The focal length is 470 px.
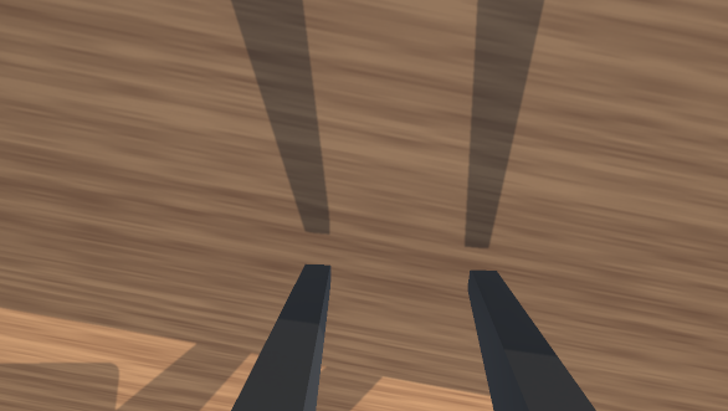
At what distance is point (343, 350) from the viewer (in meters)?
0.168

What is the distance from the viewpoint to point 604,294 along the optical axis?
0.490 ft

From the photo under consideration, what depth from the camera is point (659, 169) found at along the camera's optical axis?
0.128 m

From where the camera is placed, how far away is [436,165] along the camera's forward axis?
0.132 meters

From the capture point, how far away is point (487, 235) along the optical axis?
142 millimetres

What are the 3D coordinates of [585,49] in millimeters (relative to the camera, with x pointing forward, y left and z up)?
(114, -54, 39)

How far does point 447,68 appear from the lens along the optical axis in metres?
0.118

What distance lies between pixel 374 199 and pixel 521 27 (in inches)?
2.35

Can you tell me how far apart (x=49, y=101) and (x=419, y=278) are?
0.119 meters

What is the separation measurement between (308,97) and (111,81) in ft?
0.176

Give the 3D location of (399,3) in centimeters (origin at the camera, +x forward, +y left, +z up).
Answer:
(11.2, -0.9, 4.9)

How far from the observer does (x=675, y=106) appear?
0.119 meters

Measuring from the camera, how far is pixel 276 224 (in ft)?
0.474

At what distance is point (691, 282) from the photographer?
14.5cm

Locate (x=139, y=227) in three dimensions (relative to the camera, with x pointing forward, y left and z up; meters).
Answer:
(0.148, 0.070, -0.007)
